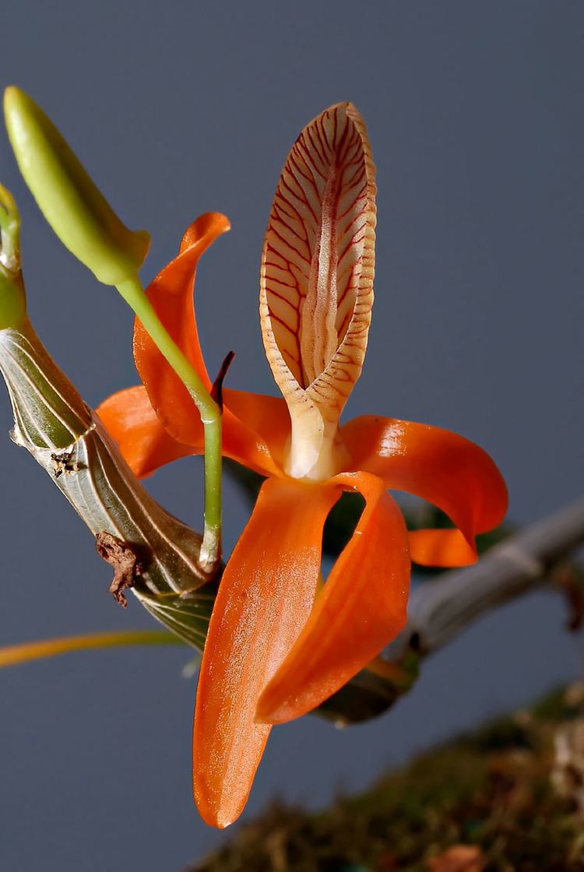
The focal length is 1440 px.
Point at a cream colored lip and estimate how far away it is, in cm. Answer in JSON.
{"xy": [320, 283], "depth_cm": 9.6}
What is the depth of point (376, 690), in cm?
10.4
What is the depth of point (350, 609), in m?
0.084
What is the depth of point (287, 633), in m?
0.087
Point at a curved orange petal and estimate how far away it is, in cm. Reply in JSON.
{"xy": [253, 638], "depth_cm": 8.7}
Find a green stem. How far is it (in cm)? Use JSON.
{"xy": [203, 406], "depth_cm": 8.8}
